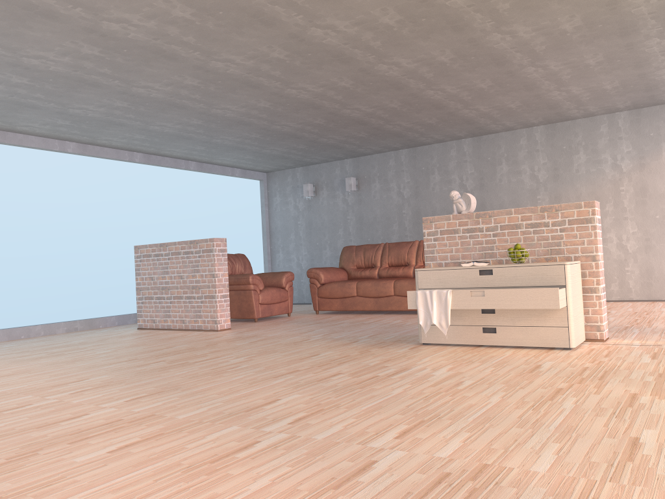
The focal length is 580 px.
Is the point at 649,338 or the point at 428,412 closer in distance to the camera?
the point at 428,412

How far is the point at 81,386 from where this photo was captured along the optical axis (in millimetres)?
3639

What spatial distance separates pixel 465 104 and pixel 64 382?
16.8 feet

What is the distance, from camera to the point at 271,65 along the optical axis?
200 inches

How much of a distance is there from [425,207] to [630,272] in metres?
3.04

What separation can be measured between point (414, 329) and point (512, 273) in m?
1.68

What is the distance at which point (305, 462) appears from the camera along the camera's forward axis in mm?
2003

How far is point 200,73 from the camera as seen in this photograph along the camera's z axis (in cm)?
519

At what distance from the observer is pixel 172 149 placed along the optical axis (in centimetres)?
834

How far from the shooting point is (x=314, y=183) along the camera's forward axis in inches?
402

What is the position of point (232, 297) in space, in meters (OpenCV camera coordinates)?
(-1.30, 0.62, 7.49)

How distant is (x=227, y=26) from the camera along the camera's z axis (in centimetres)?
423

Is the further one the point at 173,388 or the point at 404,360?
the point at 404,360

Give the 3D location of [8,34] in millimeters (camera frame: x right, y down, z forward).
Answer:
(-2350, -1555, 4173)

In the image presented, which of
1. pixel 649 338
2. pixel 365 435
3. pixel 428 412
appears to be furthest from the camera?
pixel 649 338

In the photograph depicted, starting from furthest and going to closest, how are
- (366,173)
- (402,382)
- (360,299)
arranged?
(366,173) > (360,299) > (402,382)

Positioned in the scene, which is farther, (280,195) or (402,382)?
(280,195)

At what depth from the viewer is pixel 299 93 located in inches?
235

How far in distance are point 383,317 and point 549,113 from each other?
3365 mm

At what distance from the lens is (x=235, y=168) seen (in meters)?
10.1

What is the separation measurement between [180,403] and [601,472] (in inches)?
80.6

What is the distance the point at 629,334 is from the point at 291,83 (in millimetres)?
3742

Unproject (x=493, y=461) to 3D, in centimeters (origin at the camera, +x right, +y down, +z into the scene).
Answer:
(53, 70, 191)
